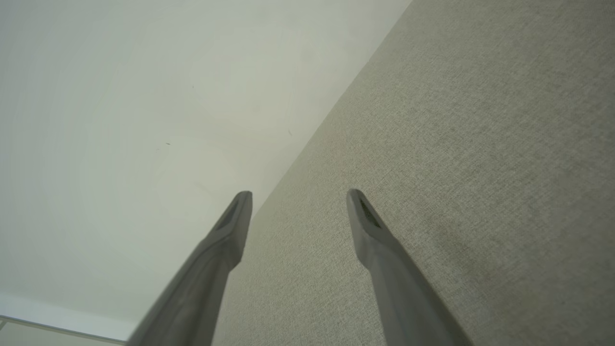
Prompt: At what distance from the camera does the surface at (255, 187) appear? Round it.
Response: I'd estimate 68 centimeters.

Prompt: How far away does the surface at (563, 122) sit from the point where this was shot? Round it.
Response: Around 12 centimeters.

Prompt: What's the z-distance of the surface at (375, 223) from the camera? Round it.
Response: Approximately 9 centimeters.

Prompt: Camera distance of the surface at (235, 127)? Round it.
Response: Roughly 58 centimeters from the viewpoint.

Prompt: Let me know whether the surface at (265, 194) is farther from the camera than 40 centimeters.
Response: yes

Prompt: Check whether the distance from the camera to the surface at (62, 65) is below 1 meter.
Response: yes

